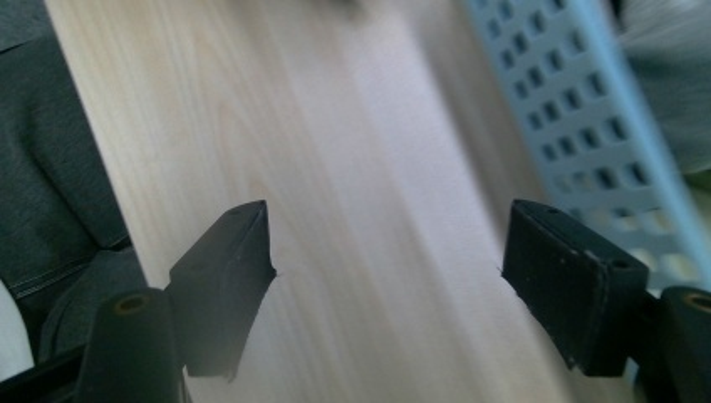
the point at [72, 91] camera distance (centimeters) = 27.1
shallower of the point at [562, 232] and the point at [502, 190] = point at [562, 232]
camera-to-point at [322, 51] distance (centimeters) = 18.7
